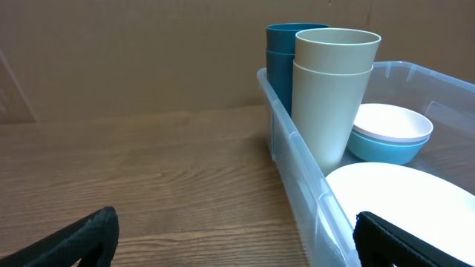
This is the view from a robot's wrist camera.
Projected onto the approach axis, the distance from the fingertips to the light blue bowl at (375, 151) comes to 24 cm.
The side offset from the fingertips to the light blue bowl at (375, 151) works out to 20 cm right.
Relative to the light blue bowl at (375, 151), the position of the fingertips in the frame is lower.
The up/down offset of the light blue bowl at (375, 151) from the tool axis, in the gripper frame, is 11 cm down.
